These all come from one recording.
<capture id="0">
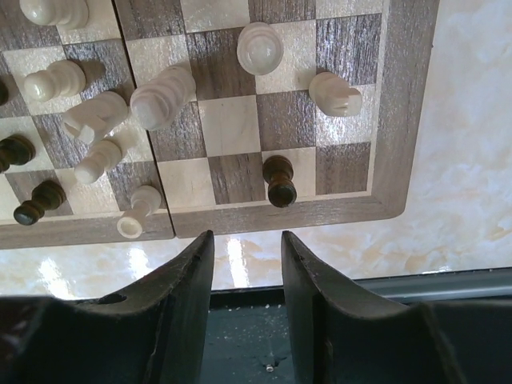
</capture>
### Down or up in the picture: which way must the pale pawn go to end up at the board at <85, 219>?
Down

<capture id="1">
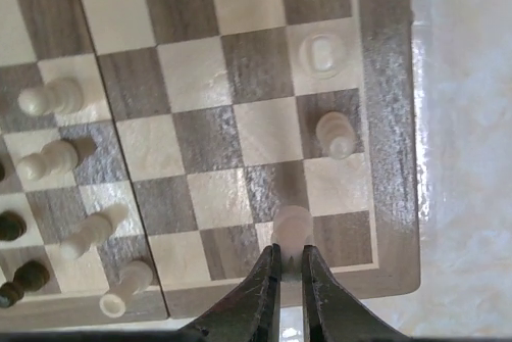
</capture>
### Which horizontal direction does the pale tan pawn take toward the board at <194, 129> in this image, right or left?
Right

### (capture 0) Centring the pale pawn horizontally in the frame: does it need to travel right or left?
Right

